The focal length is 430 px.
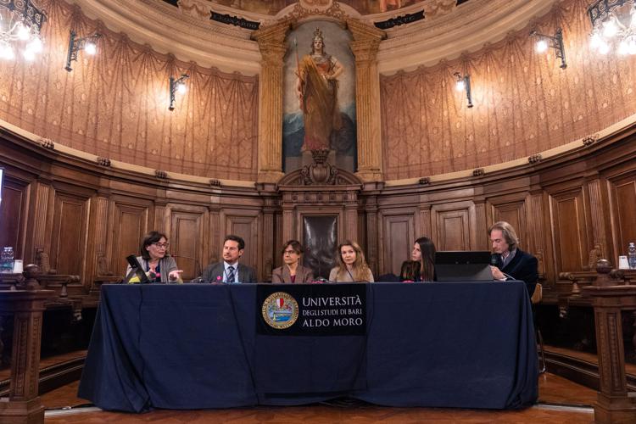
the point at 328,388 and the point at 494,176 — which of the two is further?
the point at 494,176

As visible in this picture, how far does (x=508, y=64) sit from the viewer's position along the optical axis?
7637 mm

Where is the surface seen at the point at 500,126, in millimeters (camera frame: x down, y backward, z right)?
(-1512, -7668, 3243)

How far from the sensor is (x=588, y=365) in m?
4.34

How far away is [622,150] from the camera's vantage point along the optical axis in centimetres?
547

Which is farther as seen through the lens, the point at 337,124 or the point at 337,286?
the point at 337,124

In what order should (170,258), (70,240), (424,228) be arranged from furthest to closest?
1. (424,228)
2. (70,240)
3. (170,258)

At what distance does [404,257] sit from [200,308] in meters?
5.77

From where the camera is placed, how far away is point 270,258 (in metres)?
8.40

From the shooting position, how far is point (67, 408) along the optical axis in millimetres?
3193

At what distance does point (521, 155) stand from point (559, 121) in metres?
0.81

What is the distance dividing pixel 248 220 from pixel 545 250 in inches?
208

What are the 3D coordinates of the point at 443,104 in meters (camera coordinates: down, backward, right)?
(-2.08, -8.39, 2.45)

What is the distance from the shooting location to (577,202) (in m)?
6.30

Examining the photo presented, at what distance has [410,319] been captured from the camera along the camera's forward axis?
124 inches

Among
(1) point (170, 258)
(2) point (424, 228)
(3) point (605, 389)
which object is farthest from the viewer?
(2) point (424, 228)

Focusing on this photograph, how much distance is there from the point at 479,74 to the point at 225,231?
5636mm

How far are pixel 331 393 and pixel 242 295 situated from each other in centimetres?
96

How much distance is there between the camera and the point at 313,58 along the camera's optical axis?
8883mm

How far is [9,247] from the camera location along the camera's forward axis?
16.6 ft

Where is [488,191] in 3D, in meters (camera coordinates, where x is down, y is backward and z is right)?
(-0.36, -7.58, 3.00)

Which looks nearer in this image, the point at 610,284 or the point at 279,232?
the point at 610,284

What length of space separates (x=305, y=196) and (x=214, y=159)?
1966 millimetres
